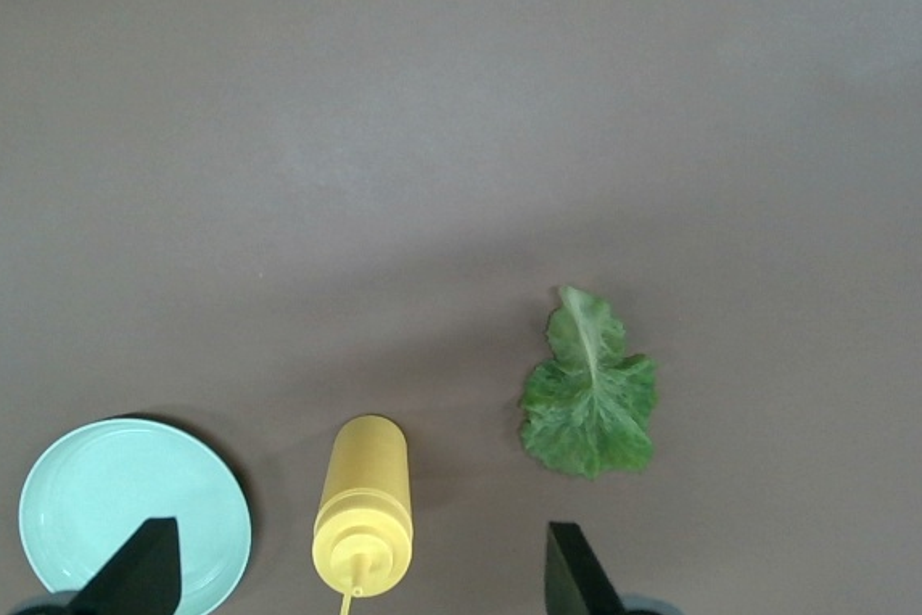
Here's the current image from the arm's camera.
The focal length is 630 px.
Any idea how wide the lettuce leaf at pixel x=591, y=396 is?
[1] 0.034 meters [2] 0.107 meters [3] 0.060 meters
2
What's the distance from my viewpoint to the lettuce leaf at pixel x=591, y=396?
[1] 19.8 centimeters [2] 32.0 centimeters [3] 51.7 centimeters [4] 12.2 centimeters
3
